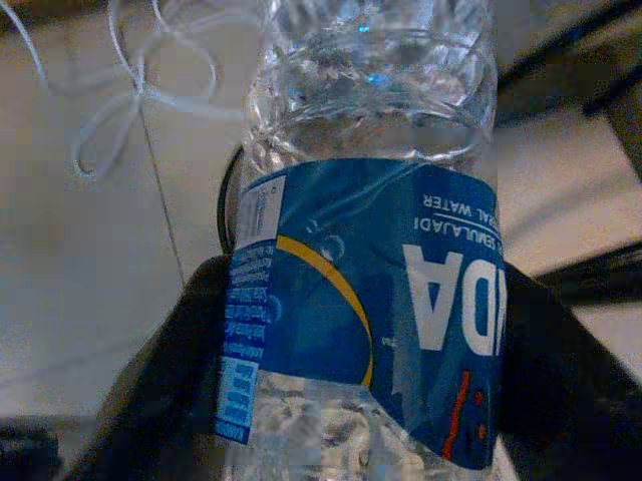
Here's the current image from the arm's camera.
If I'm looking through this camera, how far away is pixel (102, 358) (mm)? 598 millimetres.
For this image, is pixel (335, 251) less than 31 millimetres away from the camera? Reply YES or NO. NO.
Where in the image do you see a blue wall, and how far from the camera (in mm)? No blue wall in view.
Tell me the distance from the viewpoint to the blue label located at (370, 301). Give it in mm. 59 millimetres.
